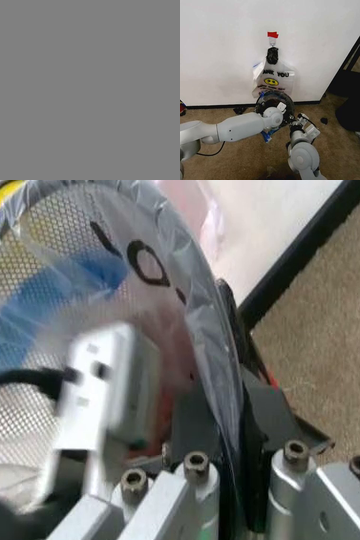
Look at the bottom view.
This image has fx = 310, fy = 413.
- closer to viewer the spot at pixel (103, 406) vs the spot at pixel (87, 351): the spot at pixel (103, 406)
- front-most of the spot at pixel (295, 340), the spot at pixel (120, 444): the spot at pixel (120, 444)
- depth of the spot at pixel (272, 223): 46.5 cm
- farther item, the spot at pixel (307, 343) vs the spot at pixel (205, 290): the spot at pixel (307, 343)
